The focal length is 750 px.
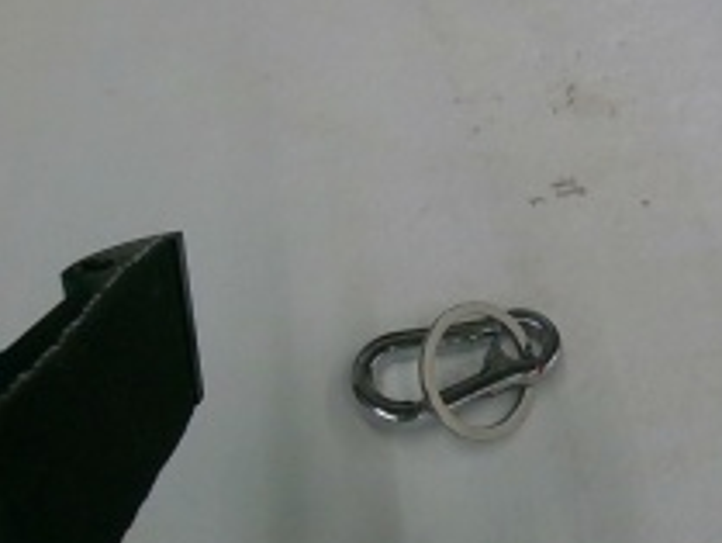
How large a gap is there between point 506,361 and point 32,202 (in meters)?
0.126

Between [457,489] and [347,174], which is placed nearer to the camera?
[457,489]

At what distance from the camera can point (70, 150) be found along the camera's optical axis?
0.208 metres

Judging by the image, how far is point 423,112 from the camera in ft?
0.687

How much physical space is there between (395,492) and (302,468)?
2.1 cm

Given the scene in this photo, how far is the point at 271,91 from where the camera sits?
0.215m

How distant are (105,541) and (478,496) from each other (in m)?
0.099

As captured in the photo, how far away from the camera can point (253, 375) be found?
176 mm

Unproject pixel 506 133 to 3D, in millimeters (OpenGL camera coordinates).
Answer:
(41, 39, -205)

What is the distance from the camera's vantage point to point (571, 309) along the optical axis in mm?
179

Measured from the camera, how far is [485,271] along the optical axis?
0.185m

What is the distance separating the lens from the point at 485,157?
201mm

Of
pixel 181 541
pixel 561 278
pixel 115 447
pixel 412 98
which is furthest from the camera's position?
pixel 412 98

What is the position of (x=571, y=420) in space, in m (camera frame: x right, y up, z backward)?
(0.048, -0.034, -0.167)

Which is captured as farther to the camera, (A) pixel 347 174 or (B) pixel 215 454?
(A) pixel 347 174

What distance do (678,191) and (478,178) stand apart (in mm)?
54

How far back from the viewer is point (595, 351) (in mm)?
174

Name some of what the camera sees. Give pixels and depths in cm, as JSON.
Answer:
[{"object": "clip", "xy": [461, 368], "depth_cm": 17.3}]
